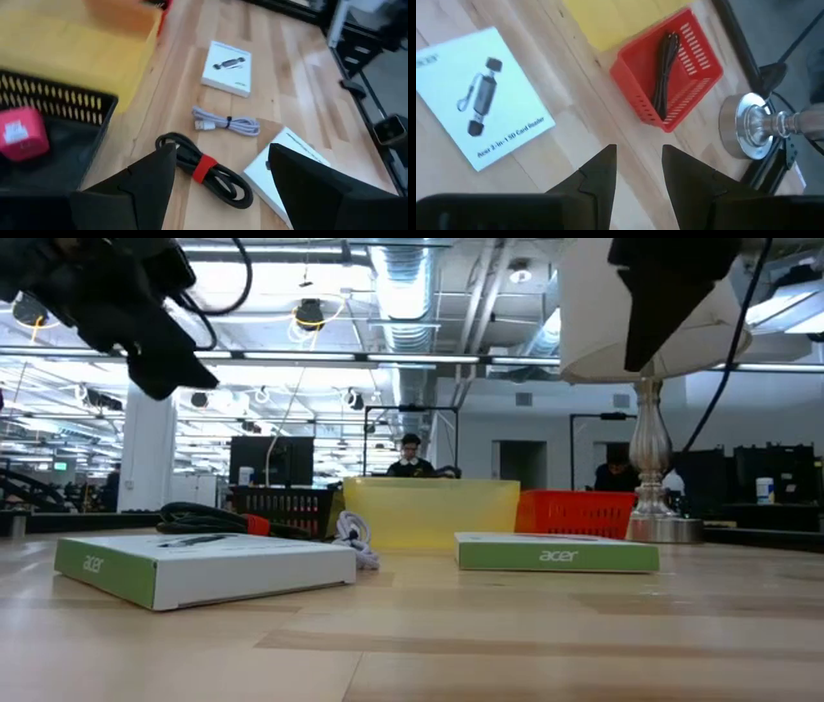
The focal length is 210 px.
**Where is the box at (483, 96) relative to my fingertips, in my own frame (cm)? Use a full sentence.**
Relative to the gripper's fingertips, the box at (483, 96) is positioned 14.1 centimetres to the left, 0.5 centimetres up and 9.3 centimetres forward.

